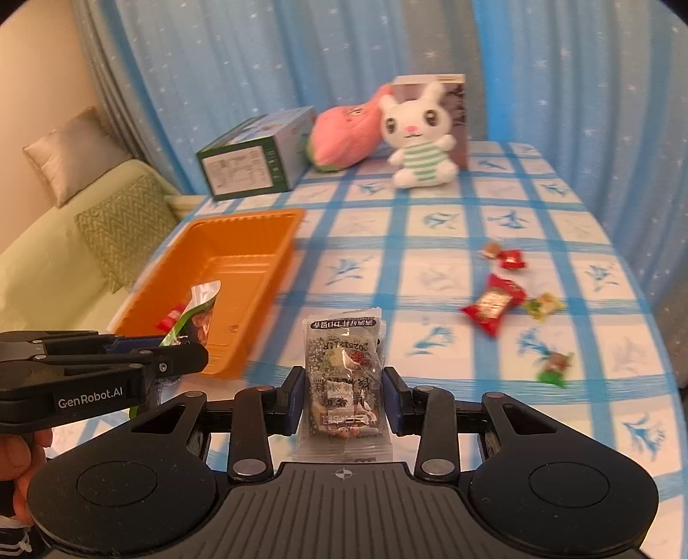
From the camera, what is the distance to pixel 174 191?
1.35 m

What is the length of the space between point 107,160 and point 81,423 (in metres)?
1.33

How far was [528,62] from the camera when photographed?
50.3cm

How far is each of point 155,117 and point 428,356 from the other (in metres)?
1.50

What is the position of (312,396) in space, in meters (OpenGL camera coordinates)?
(-0.013, -0.043, -0.137)

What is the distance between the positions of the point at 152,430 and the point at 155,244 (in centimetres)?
134.2

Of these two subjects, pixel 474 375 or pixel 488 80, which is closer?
pixel 474 375

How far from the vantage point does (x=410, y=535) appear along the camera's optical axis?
0.04 m

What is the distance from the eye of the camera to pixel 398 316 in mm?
360

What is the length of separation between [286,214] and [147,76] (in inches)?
47.63

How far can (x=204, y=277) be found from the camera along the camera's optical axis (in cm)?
48.5

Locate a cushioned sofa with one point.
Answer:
[65,241]

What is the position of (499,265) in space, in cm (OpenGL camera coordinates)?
(20.3, 4.2, -38.0)

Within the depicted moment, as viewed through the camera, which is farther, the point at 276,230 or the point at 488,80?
the point at 488,80

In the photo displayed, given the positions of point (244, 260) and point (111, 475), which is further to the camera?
point (244, 260)

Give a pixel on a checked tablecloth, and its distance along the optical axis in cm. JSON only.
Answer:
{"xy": [430, 224], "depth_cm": 46.2}

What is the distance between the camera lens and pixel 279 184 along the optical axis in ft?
2.05

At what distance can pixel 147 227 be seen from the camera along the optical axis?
44.59 inches

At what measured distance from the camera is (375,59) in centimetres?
68.4
